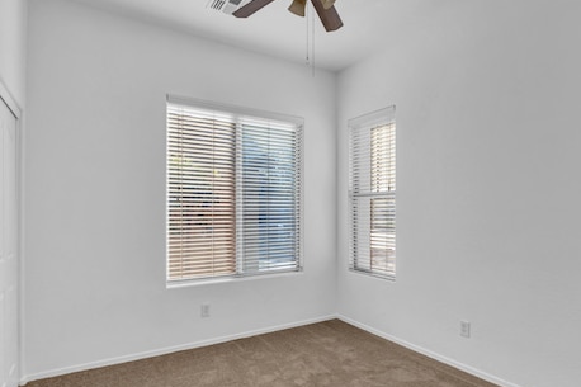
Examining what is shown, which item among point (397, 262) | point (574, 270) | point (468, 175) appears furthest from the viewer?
point (397, 262)

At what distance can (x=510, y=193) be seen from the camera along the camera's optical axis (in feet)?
8.94

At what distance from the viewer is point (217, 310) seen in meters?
3.81

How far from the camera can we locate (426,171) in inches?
134

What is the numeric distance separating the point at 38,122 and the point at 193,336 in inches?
86.6

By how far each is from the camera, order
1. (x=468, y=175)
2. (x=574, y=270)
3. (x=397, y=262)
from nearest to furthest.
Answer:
(x=574, y=270) → (x=468, y=175) → (x=397, y=262)

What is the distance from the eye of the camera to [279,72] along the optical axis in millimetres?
4260

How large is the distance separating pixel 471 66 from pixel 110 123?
2960 mm

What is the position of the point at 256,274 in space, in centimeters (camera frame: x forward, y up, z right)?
(411, -86, -34)

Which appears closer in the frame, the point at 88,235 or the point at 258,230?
the point at 88,235

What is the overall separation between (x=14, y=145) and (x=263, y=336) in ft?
8.69

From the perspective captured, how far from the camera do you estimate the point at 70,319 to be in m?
3.17

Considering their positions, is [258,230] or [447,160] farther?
[258,230]

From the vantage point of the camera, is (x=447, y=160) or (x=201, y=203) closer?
(x=447, y=160)

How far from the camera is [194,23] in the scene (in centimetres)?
356

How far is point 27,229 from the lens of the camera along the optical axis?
9.97 feet

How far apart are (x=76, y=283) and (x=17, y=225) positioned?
0.62 m

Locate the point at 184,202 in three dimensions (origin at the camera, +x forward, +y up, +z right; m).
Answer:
(3.76, -0.09, -0.99)

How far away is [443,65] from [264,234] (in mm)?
2367

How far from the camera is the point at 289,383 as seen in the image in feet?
9.44

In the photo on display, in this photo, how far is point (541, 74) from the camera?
2547 millimetres

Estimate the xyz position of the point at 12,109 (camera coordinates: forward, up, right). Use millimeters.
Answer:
(2738, 550, -1837)

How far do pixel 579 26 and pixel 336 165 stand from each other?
266 centimetres
